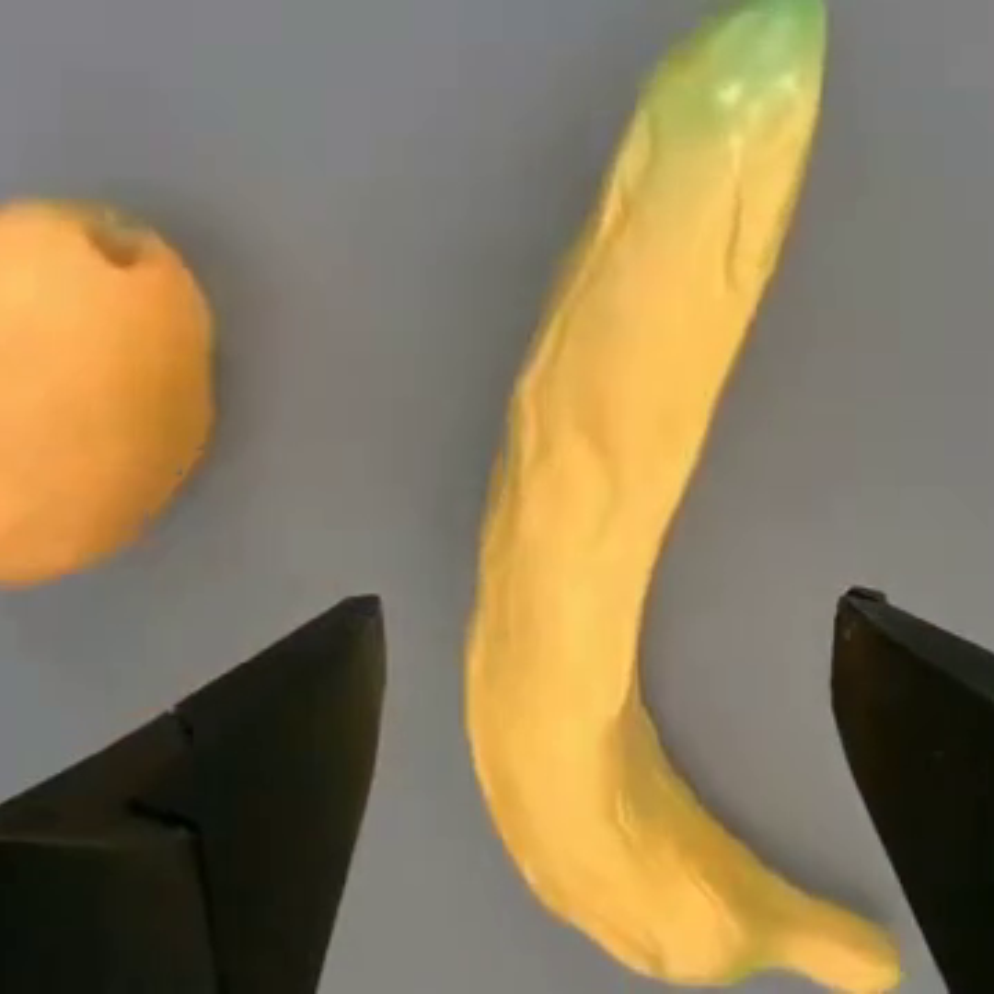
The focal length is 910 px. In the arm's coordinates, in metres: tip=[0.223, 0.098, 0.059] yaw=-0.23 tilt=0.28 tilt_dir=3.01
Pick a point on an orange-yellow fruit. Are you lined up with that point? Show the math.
Orange-yellow fruit: at (23, 412)
Where the gripper would land: (673, 525)
Gap right in the image: about -0.101 m
Gap up in the image: about 0.015 m
Image right, in the arm's axes = (cos(yaw), sin(yaw)) = (cos(-0.23), sin(-0.23)) = (0.974, -0.228)
Image up, in the arm's axes = (-sin(yaw), cos(yaw)) = (0.228, 0.974)
Move = gap right * image right + gap up * image up = -0.101 * (0.974, -0.228) + 0.015 * (0.228, 0.974) = (-0.095, 0.038) m
New position = tip + move = (0.223, 0.098) + (-0.095, 0.038) = (0.128, 0.136) m
Distance to move = sqrt((-0.095)^2 + 0.038^2) = 0.102 m
Lined up (within 0.02 m)? 0.102 >= 0.02, so no
